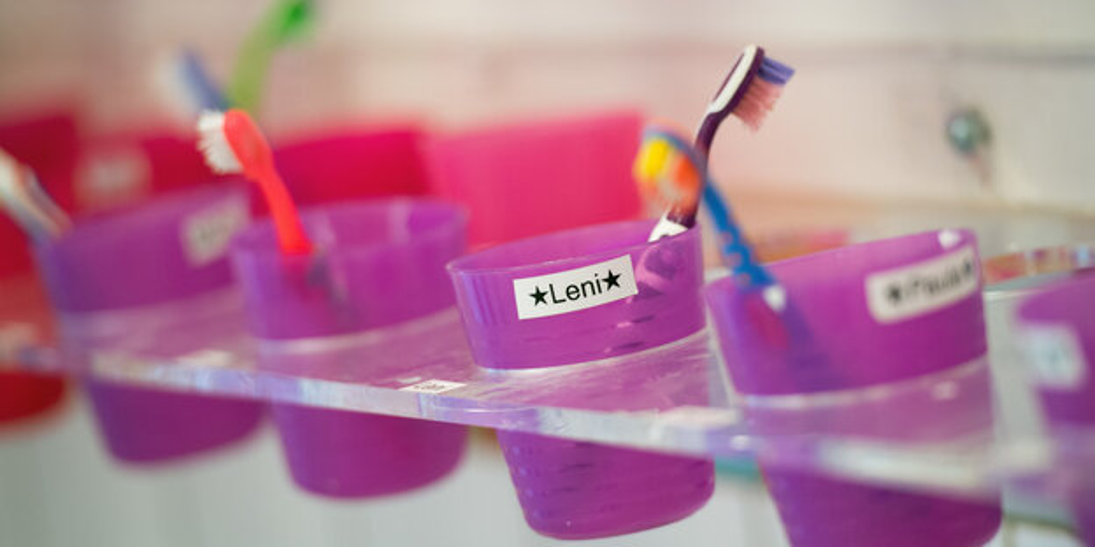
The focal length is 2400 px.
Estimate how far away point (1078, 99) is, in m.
0.81
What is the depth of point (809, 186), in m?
0.93
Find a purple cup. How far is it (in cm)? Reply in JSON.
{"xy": [586, 326], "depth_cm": 70.9}
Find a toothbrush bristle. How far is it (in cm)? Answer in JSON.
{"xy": [762, 92], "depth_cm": 68.5}
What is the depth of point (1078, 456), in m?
0.56
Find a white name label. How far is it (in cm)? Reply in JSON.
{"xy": [576, 288], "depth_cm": 70.1}
